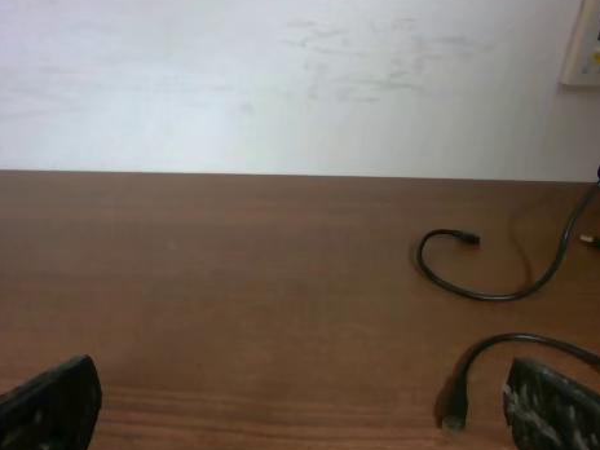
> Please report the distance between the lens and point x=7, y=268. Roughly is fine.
42 centimetres.
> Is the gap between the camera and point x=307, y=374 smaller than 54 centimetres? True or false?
True.
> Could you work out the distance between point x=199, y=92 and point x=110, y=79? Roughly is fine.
12 centimetres.
